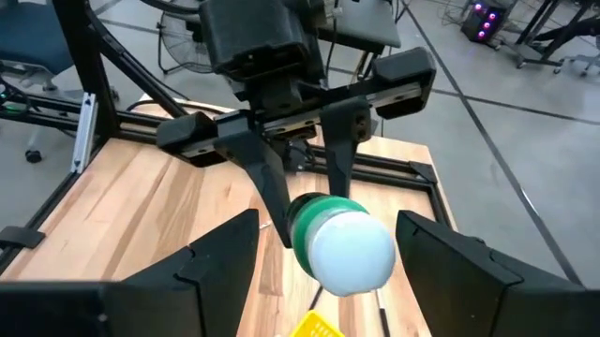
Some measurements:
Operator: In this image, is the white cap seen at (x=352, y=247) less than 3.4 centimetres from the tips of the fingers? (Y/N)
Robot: Y
